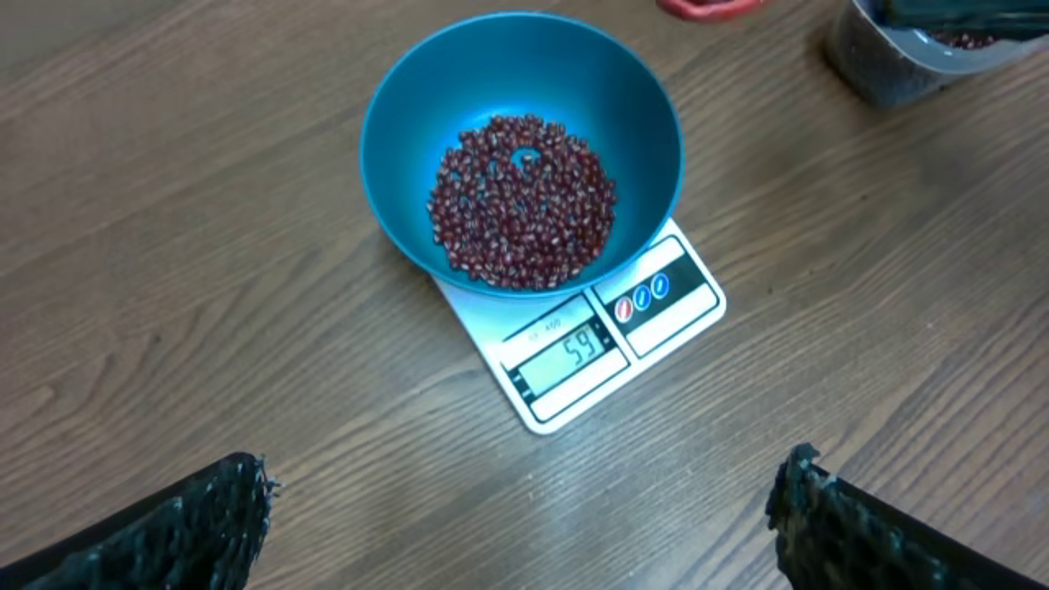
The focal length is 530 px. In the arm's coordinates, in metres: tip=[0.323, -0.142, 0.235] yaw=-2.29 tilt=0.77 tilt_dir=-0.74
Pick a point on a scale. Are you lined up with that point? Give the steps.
Scale: at (666, 335)
Spot straight below the gripper: (515, 475)
Gap right in the picture ≈ 0.093 m
Gap up in the picture ≈ 0.085 m
Picture right, in the arm's axes = (cos(yaw), sin(yaw)) = (cos(-2.29), sin(-2.29)) = (-0.659, -0.752)
Picture up, in the arm's axes = (-sin(yaw), cos(yaw)) = (0.752, -0.659)
Move = gap right × picture right + gap up × picture up = 0.093 × (-0.659, -0.752) + 0.085 × (0.752, -0.659) = (0.003, -0.126) m
Target = tip + move = (0.323, -0.142) + (0.003, -0.126) = (0.326, -0.268) m
Distance to move = √(0.003² + (-0.126)²) = 0.126 m
Lined up (within 0.02 m)? 0.126 ≥ 0.02, so no
